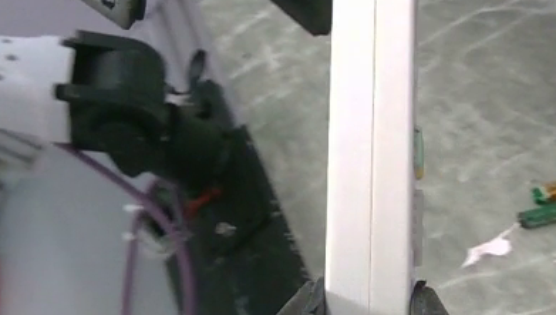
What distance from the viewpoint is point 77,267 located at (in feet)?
2.211

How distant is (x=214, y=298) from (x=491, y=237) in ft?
0.794

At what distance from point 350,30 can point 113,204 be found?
22.54 inches

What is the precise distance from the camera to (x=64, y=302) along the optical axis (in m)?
0.662

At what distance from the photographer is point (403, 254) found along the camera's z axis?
5.11 inches

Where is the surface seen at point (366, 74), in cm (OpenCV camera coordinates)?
(2.0, -1.8, 14.1)

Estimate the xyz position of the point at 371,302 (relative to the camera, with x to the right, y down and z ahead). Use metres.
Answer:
(0.020, 0.031, 0.129)

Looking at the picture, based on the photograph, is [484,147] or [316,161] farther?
[316,161]

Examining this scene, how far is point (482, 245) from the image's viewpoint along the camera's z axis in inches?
14.49

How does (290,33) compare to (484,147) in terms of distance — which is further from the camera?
(290,33)

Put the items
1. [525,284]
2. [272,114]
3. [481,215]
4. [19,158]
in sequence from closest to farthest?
1. [525,284]
2. [481,215]
3. [272,114]
4. [19,158]

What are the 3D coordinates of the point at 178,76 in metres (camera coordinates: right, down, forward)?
(-0.102, -0.085, 0.703)

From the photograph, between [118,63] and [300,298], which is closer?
[300,298]

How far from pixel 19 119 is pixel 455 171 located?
0.308 meters

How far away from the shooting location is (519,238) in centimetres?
35.3

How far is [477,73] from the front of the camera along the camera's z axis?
0.431 m

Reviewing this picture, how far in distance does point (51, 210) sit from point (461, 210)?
1.738ft

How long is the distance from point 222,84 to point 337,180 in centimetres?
51.5

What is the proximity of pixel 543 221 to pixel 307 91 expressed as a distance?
0.261 m

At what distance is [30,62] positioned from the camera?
0.473 meters

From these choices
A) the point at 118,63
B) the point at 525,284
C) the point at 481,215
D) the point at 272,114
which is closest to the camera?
the point at 525,284

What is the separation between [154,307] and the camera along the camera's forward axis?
56.0 cm

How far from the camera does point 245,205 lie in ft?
1.733
